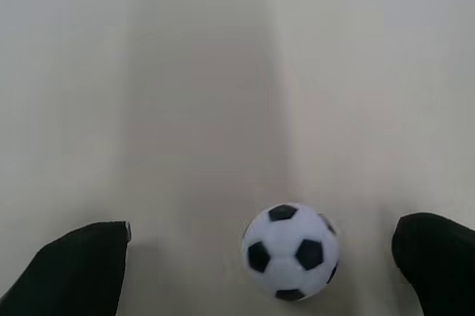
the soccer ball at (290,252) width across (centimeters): 2.3
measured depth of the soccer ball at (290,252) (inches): 3.4
